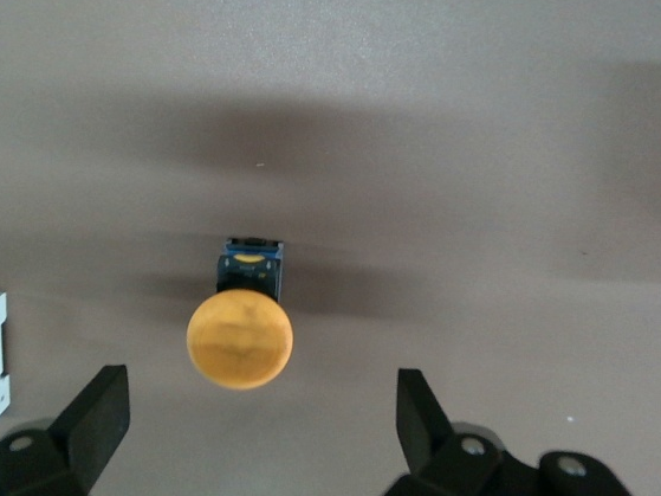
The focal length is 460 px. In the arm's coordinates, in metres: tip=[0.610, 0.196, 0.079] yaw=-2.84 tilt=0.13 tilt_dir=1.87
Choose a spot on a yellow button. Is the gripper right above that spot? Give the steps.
Yellow button: pixel (240, 329)
Spot straight below the gripper: (267, 374)
Gap right in the picture ≈ -0.010 m
Gap up in the picture ≈ 0.018 m
Picture right, in the arm's axes = (cos(yaw), sin(yaw)) = (cos(-2.84), sin(-2.84)) = (-0.955, -0.297)
Picture up, in the arm's axes = (-sin(yaw), cos(yaw)) = (0.297, -0.955)
Move = gap right × picture right + gap up × picture up = -0.010 × (-0.955, -0.297) + 0.018 × (0.297, -0.955) = (0.015, -0.014) m
New position = tip + move = (0.610, 0.196) + (0.015, -0.014) = (0.625, 0.182) m
Distance to move = √(0.015² + (-0.014)²) = 0.021 m
Lined up (within 0.02 m)? 0.021 ≥ 0.02, so no
